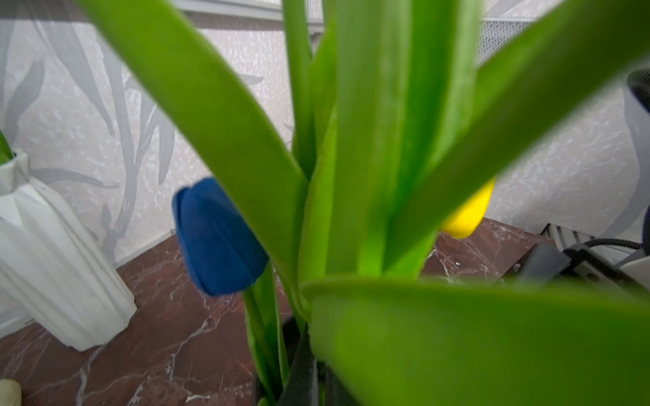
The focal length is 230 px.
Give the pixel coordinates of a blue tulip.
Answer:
(217, 239)

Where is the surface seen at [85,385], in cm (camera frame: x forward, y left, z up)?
(27.9, 29.4, -21.1)

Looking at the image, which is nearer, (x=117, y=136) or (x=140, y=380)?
(x=140, y=380)

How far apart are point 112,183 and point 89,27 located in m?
0.23

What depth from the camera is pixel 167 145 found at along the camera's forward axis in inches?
18.45

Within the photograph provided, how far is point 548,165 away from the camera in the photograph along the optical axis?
513mm

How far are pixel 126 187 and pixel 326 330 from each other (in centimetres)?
52.4

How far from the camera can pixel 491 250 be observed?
482 mm

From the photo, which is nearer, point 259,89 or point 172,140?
point 172,140

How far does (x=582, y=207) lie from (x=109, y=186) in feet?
3.21

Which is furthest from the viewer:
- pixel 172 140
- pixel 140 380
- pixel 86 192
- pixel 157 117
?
pixel 172 140

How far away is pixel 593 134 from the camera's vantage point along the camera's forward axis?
1.493 ft

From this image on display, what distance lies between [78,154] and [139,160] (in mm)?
82

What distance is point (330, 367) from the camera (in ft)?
0.22

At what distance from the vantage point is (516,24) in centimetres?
42.8

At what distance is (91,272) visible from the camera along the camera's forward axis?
27.8 centimetres

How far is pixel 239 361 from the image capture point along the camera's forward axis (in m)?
0.30

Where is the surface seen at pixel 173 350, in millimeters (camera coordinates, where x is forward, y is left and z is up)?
(314, 208, -191)
